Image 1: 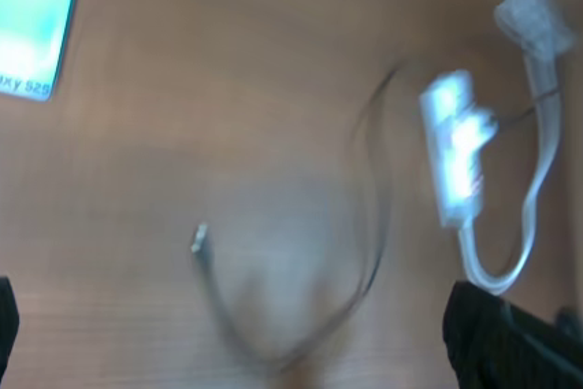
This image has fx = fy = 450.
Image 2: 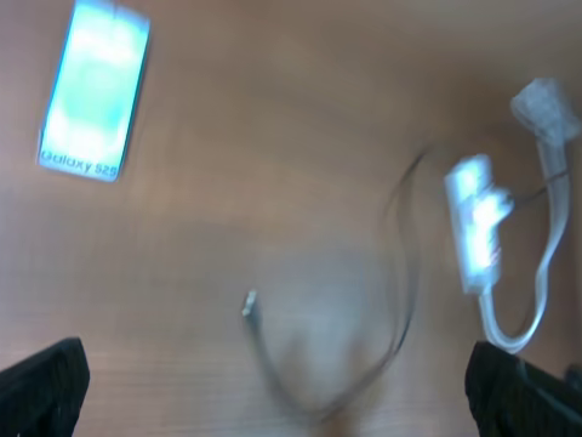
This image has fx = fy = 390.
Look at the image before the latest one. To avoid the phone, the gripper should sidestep right.
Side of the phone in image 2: left.
